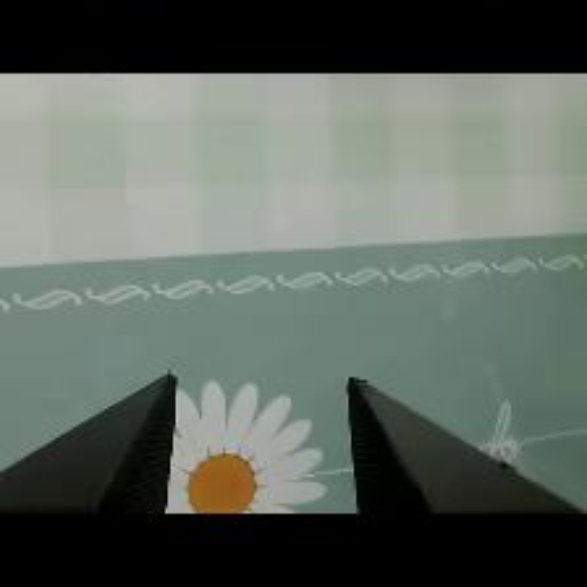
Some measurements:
Estimate the camera's range to point (51, 286). In centimeters, please. -> About 32.2 cm
Range to point (255, 255) in centimeters? -> About 35.0 cm
What is the distance between the camera and point (538, 370) in centimeters? -> About 39.9 cm
